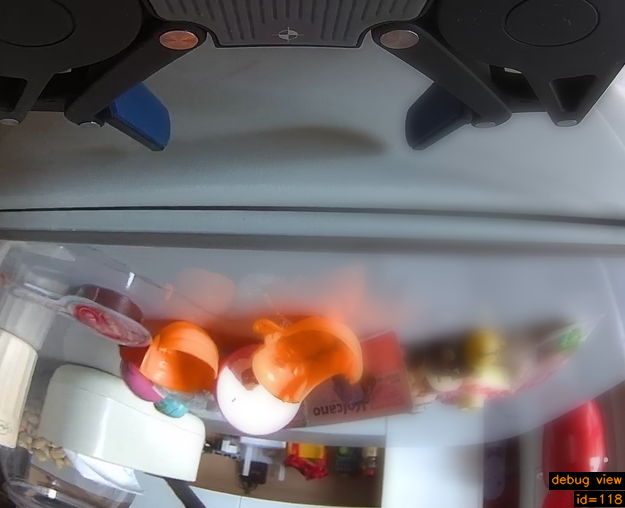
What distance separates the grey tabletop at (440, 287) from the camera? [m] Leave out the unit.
0.16
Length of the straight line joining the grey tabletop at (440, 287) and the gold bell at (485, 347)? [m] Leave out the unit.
0.06
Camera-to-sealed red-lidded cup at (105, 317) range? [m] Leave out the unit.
0.19
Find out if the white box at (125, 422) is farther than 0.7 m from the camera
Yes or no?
No.
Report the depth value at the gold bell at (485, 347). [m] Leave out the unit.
0.18
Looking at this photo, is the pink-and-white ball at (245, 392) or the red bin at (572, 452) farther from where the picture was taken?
red bin
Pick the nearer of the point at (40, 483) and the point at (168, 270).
point at (168, 270)
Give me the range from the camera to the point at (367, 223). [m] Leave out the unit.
0.14
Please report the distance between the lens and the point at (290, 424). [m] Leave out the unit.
0.23
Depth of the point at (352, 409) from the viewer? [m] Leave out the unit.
0.20
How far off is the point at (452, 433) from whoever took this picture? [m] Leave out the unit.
0.46
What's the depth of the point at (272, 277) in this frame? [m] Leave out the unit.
0.16
